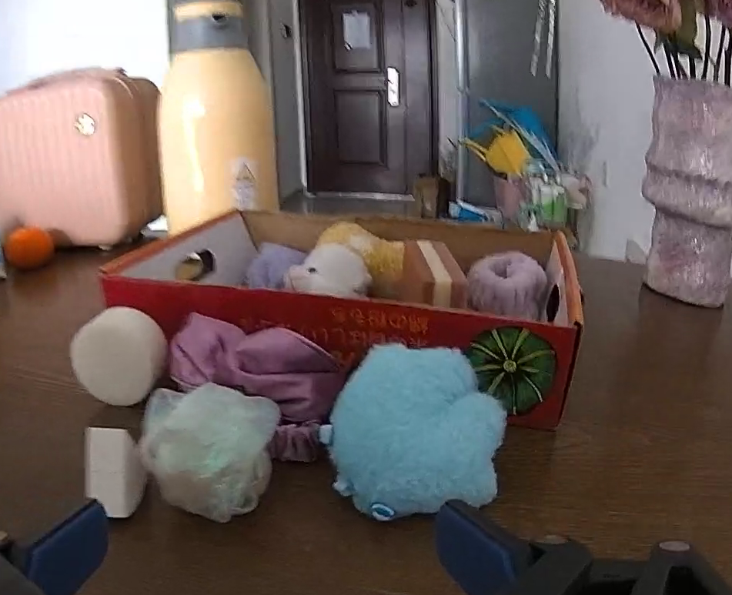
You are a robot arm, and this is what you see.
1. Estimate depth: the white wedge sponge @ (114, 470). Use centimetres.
Around 24.0 cm
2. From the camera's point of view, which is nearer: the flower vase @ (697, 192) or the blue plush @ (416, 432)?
The blue plush
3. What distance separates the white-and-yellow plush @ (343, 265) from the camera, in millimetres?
Around 454 mm
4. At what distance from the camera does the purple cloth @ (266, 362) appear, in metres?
Around 0.302 m
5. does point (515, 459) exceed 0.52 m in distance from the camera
Nope
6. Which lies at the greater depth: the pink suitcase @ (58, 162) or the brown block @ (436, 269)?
The pink suitcase
